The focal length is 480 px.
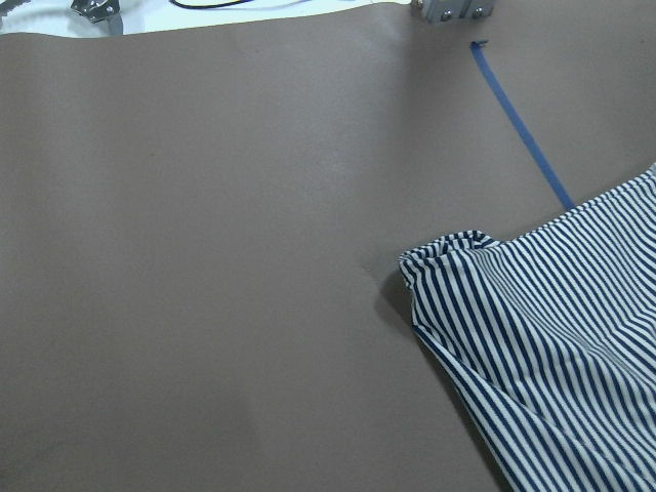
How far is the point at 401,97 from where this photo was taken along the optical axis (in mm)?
372

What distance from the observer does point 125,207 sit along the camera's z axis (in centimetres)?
29.5

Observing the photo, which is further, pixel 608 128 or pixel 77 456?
pixel 608 128

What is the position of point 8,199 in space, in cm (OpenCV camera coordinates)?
(-19.3, -3.0, 28.6)

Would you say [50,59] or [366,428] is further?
[50,59]

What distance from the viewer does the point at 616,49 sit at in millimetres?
440

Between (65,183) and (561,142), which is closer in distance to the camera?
(65,183)

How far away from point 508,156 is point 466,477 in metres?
0.226

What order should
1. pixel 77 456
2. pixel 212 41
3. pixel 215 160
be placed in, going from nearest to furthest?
pixel 77 456 → pixel 215 160 → pixel 212 41

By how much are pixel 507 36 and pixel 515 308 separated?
27.2 centimetres

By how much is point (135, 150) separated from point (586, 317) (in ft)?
1.023

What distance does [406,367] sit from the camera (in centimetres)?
27.5

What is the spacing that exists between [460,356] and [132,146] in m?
0.248

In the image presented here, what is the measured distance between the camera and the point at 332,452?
0.813 feet

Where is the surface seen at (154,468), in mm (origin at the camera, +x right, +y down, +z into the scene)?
(-85, 108, 233)

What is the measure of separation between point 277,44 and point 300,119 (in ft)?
0.255

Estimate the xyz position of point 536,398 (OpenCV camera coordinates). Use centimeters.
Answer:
(12.0, 8.6, 27.5)

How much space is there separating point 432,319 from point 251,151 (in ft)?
0.540

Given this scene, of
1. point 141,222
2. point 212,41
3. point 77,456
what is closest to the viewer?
point 77,456

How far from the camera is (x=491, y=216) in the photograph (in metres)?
0.331

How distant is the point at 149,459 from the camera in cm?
23.5

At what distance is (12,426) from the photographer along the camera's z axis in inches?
9.16

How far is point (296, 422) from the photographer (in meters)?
0.252
